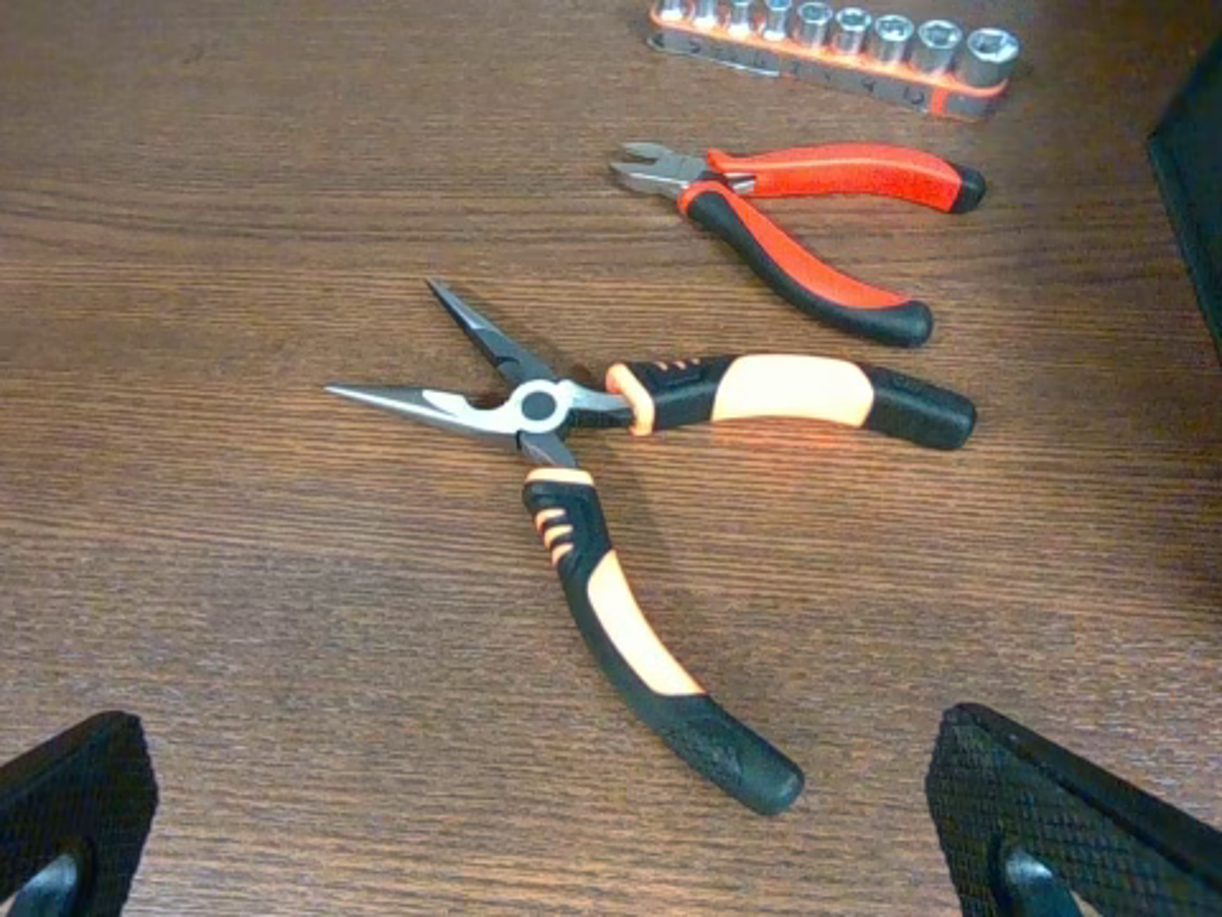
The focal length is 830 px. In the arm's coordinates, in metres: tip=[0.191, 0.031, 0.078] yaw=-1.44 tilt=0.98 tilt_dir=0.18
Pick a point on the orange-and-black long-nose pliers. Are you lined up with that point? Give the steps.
Orange-and-black long-nose pliers: at (660, 396)
Spot straight below the gripper: (574, 838)
Gap right in the image ≈ 0.024 m
Gap up in the image ≈ 0.101 m
Image right, in the arm's axes = (cos(yaw), sin(yaw)) = (cos(-1.44), sin(-1.44)) = (0.130, -0.991)
Image up, in the arm's axes = (-sin(yaw), cos(yaw)) = (0.991, 0.130)
Move = gap right * image right + gap up * image up = 0.024 * (0.130, -0.991) + 0.101 * (0.991, 0.130) = (0.103, -0.011) m
Target = tip + move = (0.191, 0.031) + (0.103, -0.011) = (0.294, 0.020) m
Distance to move = sqrt(0.103^2 + (-0.011)^2) = 0.104 m
Lined up (within 0.02 m)? 0.104 >= 0.02, so no
